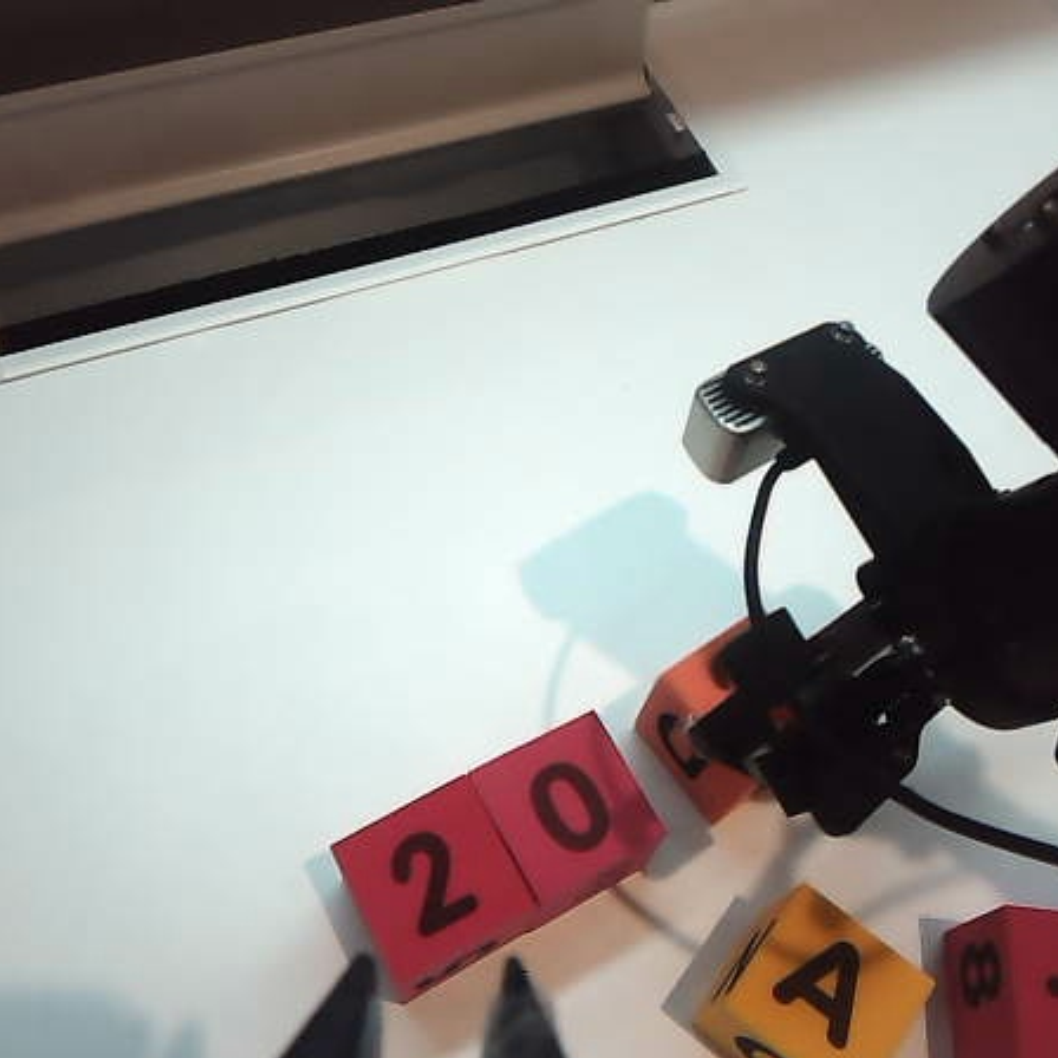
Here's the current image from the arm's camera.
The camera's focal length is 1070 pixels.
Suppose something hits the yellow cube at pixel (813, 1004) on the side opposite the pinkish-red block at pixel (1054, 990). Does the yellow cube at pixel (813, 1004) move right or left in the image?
Right

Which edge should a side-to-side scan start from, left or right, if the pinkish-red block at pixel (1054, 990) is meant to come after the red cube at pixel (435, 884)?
Left

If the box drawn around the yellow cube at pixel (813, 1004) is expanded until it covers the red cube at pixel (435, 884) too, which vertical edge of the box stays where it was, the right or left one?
Right

